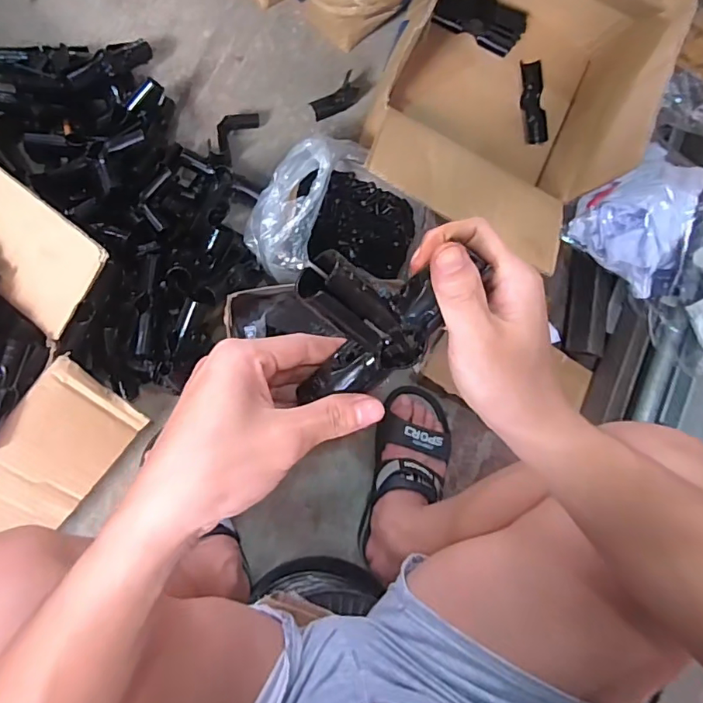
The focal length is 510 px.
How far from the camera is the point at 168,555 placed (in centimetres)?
23.7

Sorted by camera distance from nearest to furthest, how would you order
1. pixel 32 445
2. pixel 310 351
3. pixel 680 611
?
pixel 310 351, pixel 680 611, pixel 32 445

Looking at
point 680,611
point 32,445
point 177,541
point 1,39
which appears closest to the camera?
point 177,541

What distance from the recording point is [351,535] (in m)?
0.770

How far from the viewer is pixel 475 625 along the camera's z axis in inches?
19.43

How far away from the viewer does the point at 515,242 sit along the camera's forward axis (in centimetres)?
61.3

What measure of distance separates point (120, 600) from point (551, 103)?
2.827 ft

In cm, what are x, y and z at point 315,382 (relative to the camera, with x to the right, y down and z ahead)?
(-2.3, 1.6, 30.5)

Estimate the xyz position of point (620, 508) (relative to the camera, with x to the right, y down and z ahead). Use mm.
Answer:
(148, 85, 318)

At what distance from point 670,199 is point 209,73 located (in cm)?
67.2

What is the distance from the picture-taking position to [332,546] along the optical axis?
2.500 feet

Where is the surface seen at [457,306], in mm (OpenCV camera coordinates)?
(54, -26, 274)

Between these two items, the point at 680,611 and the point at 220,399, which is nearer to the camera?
the point at 220,399

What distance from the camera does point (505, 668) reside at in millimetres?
470

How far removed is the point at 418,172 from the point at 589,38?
0.425 meters

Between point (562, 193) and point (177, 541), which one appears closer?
point (177, 541)

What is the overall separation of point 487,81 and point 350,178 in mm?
271

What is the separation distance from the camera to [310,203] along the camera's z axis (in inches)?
23.95

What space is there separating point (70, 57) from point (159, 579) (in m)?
0.699

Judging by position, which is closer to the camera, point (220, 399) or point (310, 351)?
point (220, 399)

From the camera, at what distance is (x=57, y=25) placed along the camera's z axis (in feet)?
2.137

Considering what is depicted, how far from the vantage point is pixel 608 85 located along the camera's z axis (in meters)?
0.694

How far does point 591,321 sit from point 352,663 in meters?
0.569
